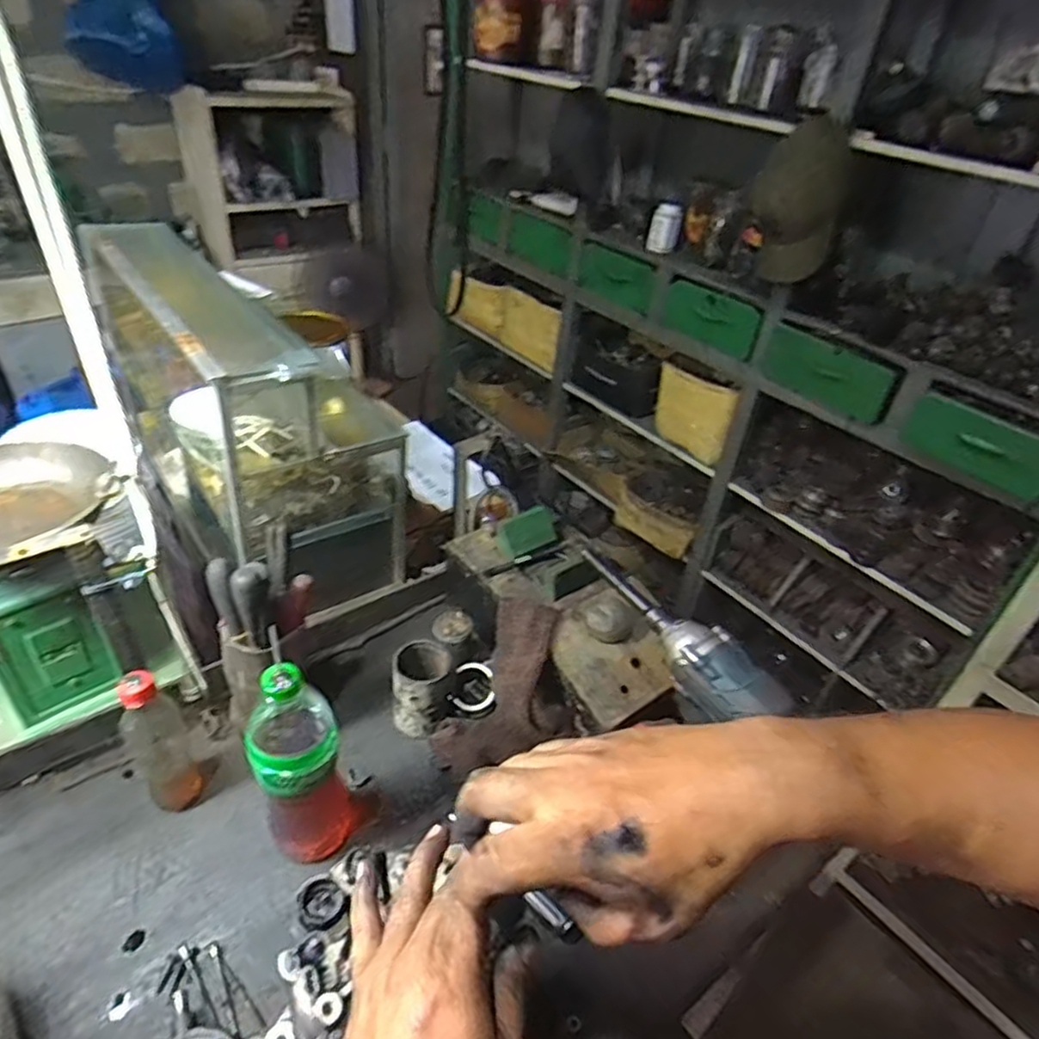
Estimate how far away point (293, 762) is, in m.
0.621
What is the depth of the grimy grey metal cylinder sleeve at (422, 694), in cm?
84.3
